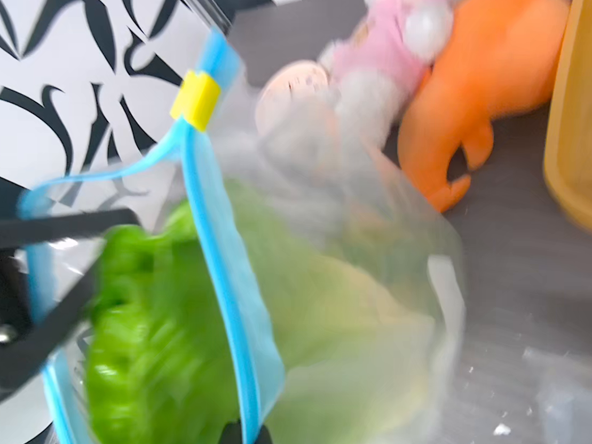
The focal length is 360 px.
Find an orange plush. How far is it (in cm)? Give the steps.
Position in the image: (492, 75)
Edges: (433, 66), (525, 111)
Size in the image = sqrt((525 - 433)^2 + (111 - 66)^2) = 102 px
Actual size ≈ 9.6 cm
Distance from the camera = focal length * actual size / size in the image = 360 * 9.6 / 102 = 33.9 cm
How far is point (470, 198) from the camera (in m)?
0.390
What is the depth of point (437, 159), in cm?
37.1
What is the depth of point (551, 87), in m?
0.327
